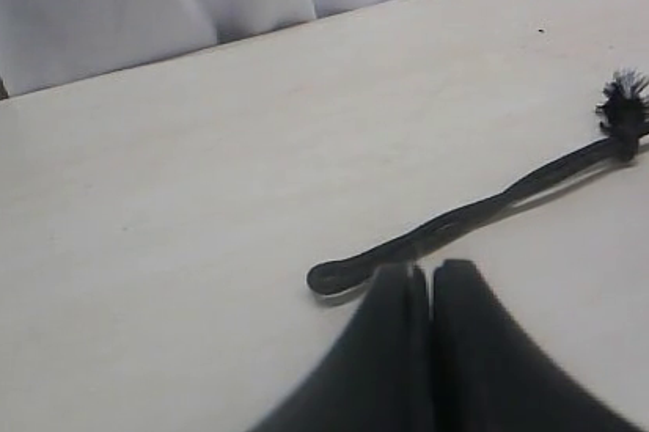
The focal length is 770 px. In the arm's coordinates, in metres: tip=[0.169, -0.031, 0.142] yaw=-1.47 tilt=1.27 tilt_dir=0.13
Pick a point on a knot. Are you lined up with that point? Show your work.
Knot: at (626, 106)
Spot straight below the gripper: below the image
Offset right in the image ≈ 0.098 m
Offset up in the image ≈ 0.298 m
Image right, in the arm's axes = (cos(yaw), sin(yaw)) = (cos(-1.47), sin(-1.47)) = (0.101, -0.995)
Image up, in the arm's axes = (-sin(yaw), cos(yaw)) = (0.995, 0.101)
Move = offset right × image right + offset up × image up = 0.098 × (0.101, -0.995) + 0.298 × (0.995, 0.101) = (0.306, -0.067) m
New position = tip + move = (0.169, -0.031) + (0.306, -0.067) = (0.475, -0.098) m
Distance to move = √(0.306² + (-0.067)²) = 0.313 m
Lined up (within 0.02 m)? 0.313 ≥ 0.02, so no
